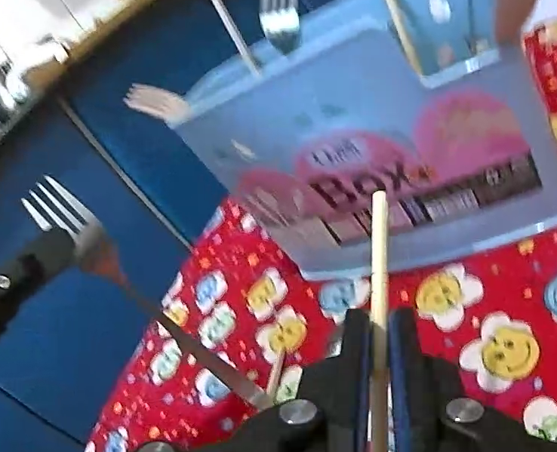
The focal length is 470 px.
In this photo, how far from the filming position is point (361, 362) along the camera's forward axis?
3.85 inches

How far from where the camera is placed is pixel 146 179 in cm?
70.5

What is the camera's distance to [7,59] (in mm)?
955

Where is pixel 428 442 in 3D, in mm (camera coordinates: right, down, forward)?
(25, 39, 73)

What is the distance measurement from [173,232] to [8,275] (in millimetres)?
564

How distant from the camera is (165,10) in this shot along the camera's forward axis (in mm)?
680

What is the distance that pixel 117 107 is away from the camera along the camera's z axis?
66.3cm

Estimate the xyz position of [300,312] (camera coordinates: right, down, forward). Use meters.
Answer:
(0.014, 0.057, 0.304)

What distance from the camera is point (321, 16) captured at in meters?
0.241

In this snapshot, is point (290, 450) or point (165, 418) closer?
point (290, 450)

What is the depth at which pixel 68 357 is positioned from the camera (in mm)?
650

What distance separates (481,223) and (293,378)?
0.140 meters

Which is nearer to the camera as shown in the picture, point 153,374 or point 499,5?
point 499,5

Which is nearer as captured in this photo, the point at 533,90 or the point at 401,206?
the point at 533,90

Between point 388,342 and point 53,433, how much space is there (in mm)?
720

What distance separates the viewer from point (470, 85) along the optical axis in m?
0.177

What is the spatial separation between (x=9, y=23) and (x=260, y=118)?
3.572 ft
